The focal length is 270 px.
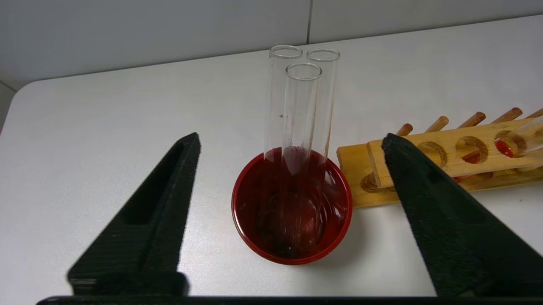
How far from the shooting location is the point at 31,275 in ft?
0.866

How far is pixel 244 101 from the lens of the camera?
32.9 cm

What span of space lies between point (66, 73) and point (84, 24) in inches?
3.91

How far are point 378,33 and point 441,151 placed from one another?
0.219m

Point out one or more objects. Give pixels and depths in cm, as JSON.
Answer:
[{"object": "cup", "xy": [290, 138], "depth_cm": 19.0}]

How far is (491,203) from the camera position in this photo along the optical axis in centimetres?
26.4

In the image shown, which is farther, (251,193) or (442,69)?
(442,69)

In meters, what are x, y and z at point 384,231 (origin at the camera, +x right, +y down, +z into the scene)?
(0.111, 0.078, 0.259)

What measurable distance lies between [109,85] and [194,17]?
0.148m

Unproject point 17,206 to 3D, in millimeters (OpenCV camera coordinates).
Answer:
(-271, 61, 293)

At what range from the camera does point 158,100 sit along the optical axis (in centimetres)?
33.8

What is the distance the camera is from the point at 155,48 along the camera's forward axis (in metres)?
0.338

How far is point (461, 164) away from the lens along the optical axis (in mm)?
193

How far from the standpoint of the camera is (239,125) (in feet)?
1.037

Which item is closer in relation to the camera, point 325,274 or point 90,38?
point 325,274

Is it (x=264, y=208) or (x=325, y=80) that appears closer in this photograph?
(x=264, y=208)

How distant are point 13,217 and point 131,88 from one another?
18.9 cm

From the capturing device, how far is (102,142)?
1.046 ft
